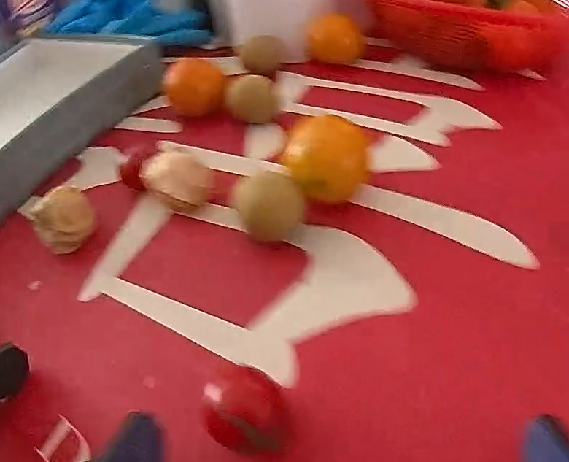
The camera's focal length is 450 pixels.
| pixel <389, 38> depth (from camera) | 0.269 m. |
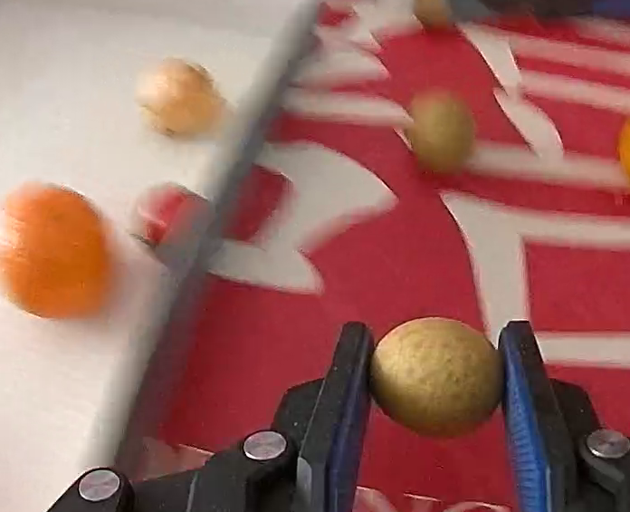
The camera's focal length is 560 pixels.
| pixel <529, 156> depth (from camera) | 0.201 m. |
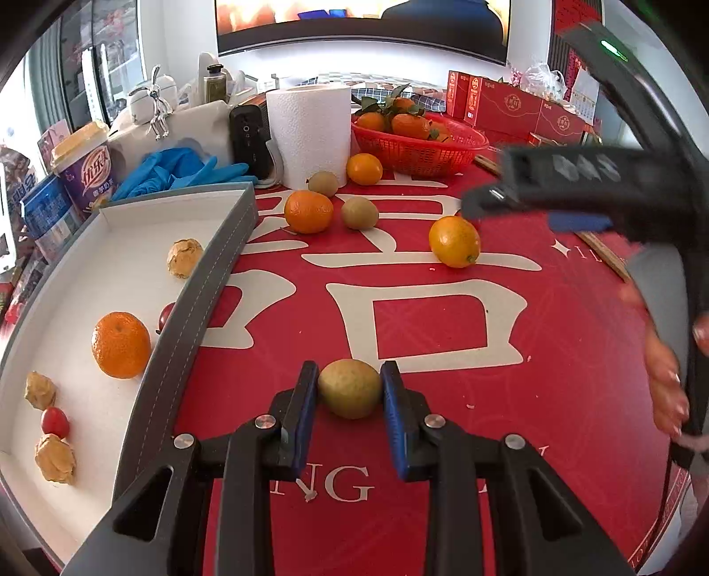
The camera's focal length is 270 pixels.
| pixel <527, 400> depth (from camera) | 0.114 m. |
